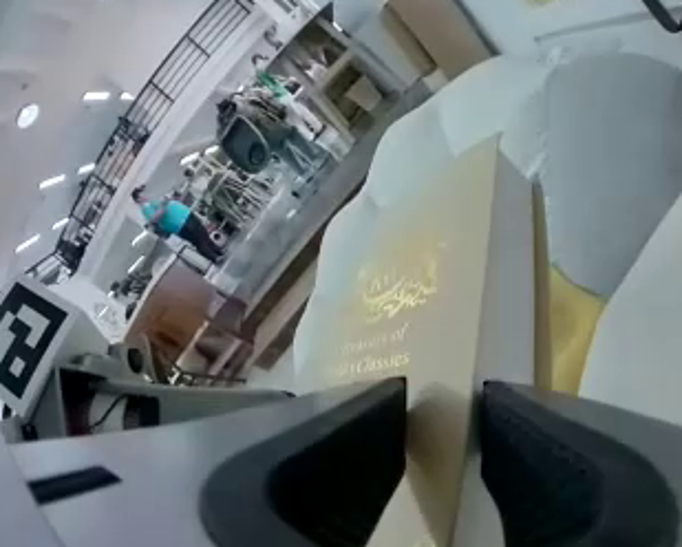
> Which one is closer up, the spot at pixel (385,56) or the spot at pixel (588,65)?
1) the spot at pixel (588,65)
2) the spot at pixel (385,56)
1) the spot at pixel (588,65)
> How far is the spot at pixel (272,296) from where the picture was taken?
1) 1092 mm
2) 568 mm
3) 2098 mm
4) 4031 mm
3) 2098 mm
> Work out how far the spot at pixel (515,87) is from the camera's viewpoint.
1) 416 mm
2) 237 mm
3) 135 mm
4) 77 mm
1) 416 mm
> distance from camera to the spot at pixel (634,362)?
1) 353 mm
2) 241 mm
2) 241 mm
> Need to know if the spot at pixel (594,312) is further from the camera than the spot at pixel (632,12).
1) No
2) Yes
1) No
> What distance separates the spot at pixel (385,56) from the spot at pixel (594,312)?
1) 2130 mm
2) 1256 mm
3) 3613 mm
1) 2130 mm
